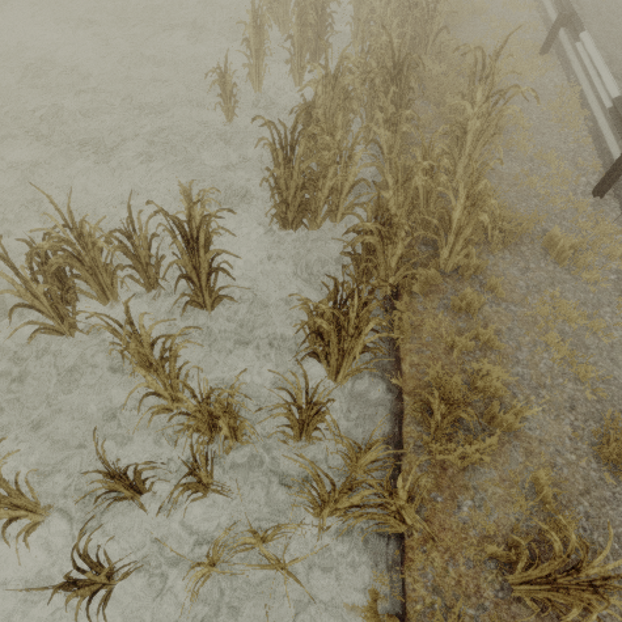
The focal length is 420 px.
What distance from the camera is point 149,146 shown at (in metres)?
8.10

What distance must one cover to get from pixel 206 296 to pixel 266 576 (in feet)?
11.2

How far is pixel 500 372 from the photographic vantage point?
4.96 m

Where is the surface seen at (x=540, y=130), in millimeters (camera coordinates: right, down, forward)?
(4469, -3496, 8864)

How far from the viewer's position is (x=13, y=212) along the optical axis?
6.83m

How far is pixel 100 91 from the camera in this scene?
9.07 metres

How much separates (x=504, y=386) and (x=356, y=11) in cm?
938

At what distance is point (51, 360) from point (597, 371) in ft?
23.4

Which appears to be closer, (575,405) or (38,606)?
(38,606)

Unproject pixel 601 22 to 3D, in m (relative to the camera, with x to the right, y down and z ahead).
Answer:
(7.23, -7.13, 11.61)

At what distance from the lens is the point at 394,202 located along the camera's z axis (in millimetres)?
6093

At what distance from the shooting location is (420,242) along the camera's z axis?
6810 mm

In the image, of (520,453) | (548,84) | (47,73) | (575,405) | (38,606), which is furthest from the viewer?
(548,84)

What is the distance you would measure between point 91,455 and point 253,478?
6.39ft

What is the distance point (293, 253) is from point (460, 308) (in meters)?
2.63

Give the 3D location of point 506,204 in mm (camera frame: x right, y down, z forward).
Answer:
(2995, -1601, 6852)

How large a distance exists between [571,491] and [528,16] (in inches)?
491

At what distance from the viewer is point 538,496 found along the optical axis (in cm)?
442

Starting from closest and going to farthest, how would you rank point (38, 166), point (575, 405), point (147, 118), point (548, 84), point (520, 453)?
point (520, 453), point (575, 405), point (38, 166), point (147, 118), point (548, 84)

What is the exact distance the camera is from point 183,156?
8.00m

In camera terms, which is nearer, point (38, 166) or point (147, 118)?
point (38, 166)

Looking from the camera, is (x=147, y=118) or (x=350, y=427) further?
(x=147, y=118)

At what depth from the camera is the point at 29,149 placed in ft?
25.5
